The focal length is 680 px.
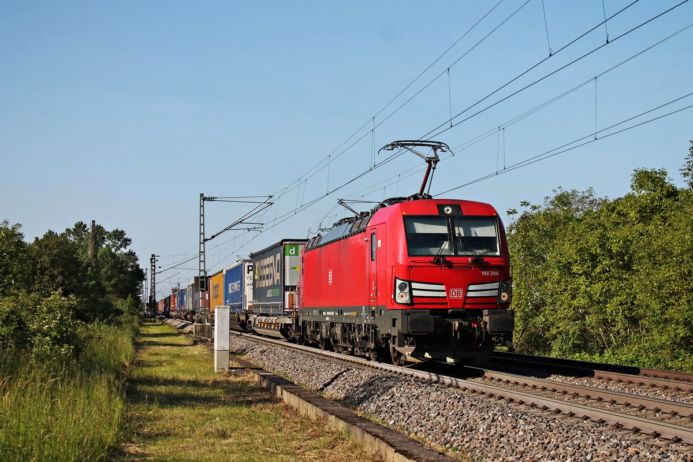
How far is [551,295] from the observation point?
28.6 metres

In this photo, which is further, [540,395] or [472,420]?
[540,395]

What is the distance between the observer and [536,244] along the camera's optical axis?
107 feet

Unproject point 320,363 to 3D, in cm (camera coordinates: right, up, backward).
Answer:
(-66, -340, -1738)

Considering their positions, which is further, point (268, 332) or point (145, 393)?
point (268, 332)

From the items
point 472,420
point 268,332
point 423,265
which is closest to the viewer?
point 472,420

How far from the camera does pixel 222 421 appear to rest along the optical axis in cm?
988

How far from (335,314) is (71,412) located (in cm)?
1209

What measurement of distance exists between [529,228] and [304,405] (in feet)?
79.4

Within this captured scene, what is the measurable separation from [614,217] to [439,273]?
16948 millimetres

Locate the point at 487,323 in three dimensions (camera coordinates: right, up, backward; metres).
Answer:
(2.88, -1.89, -13.84)

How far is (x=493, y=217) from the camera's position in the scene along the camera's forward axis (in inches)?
588

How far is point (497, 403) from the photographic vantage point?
10375 millimetres

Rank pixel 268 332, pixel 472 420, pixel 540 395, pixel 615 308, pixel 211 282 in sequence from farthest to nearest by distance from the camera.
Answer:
pixel 211 282
pixel 268 332
pixel 615 308
pixel 540 395
pixel 472 420

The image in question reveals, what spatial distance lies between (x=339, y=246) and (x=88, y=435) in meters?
12.3

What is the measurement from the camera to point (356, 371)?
48.3 feet

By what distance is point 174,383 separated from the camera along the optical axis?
14594 millimetres

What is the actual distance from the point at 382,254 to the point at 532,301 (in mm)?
17280

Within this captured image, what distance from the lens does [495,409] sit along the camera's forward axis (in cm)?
926

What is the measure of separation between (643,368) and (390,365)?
5476mm

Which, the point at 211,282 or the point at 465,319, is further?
the point at 211,282

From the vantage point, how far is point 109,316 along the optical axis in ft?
136

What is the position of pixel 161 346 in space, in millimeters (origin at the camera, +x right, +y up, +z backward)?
(-8139, -5066, -29797)
